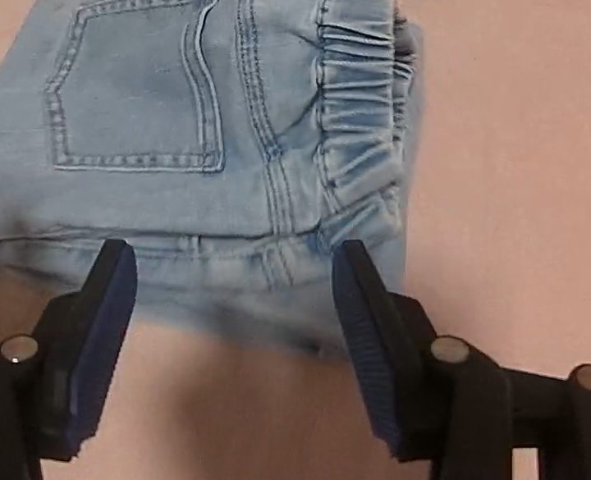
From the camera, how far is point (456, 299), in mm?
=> 212 mm
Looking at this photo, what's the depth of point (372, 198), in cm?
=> 20 cm
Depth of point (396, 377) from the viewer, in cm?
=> 9 cm
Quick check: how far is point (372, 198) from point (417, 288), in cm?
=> 5 cm
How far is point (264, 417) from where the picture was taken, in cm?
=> 20 cm
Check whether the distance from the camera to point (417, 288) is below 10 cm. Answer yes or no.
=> no
